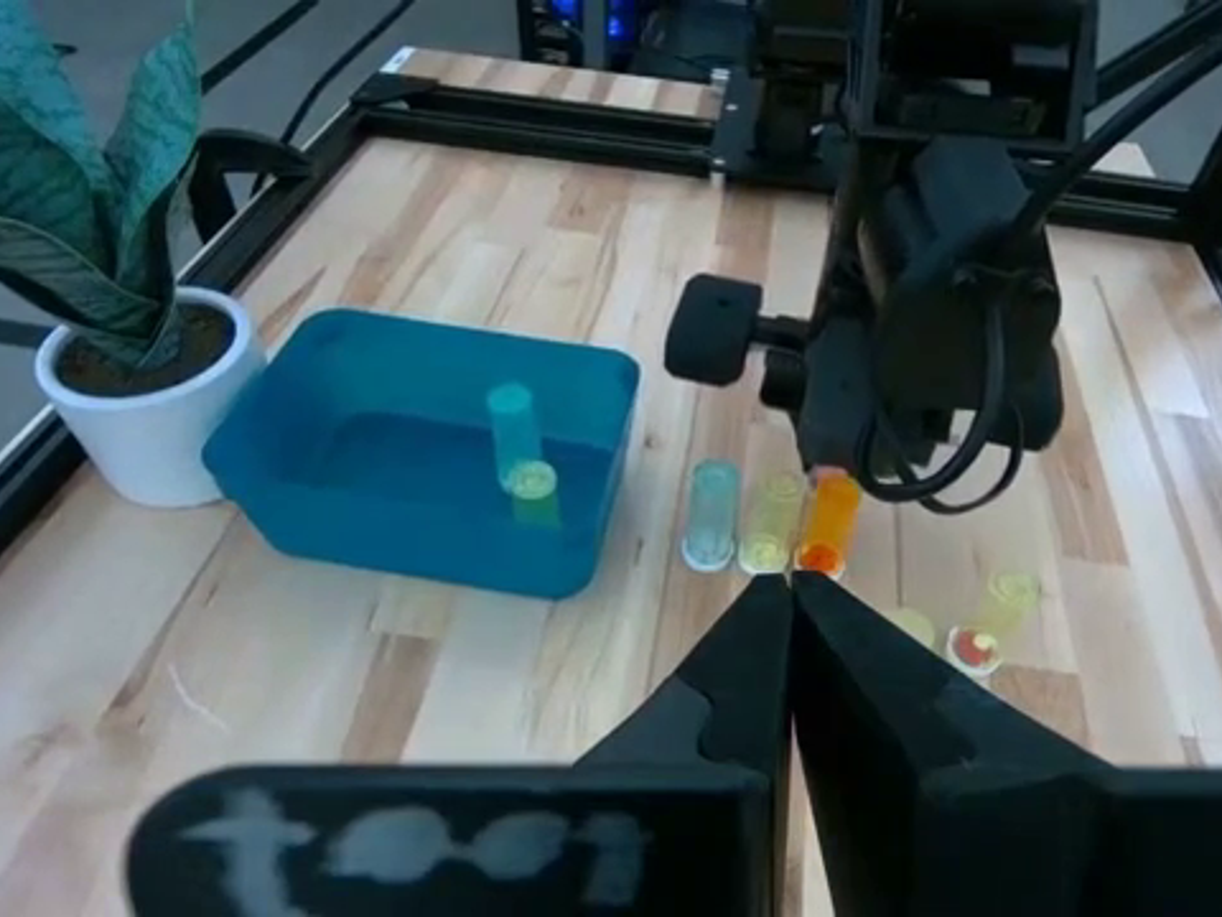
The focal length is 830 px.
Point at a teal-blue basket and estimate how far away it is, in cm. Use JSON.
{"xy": [350, 447], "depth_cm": 46.2}
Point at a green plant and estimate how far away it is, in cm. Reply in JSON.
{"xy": [57, 245], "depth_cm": 31.4}
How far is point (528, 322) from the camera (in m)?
0.556
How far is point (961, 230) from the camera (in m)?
0.241
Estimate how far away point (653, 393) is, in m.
0.519
